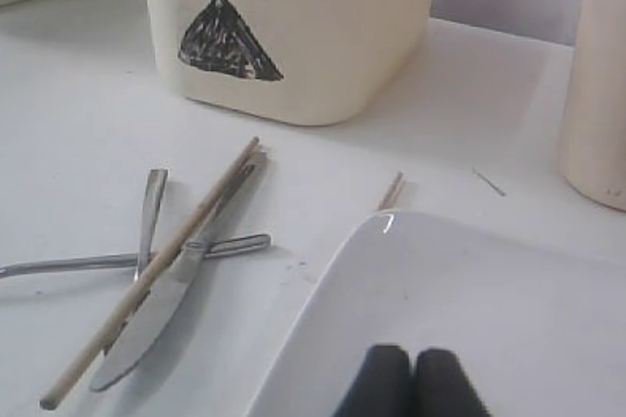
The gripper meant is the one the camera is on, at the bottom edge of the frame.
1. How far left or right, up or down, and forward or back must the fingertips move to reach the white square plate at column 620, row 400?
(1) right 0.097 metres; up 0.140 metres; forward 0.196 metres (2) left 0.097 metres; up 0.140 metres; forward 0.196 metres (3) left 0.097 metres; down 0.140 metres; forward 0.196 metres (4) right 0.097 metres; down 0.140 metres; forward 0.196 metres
(4) right 0.097 metres; down 0.140 metres; forward 0.196 metres
